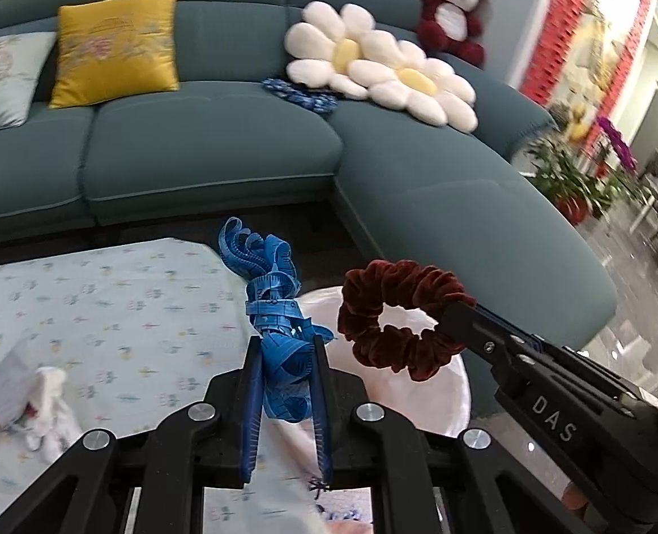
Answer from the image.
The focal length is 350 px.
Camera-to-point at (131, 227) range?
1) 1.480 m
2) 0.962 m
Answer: 2
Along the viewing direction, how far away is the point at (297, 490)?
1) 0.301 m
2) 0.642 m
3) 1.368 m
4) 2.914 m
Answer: 1
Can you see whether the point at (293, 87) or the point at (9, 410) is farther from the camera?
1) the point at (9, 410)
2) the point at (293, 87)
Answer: 2
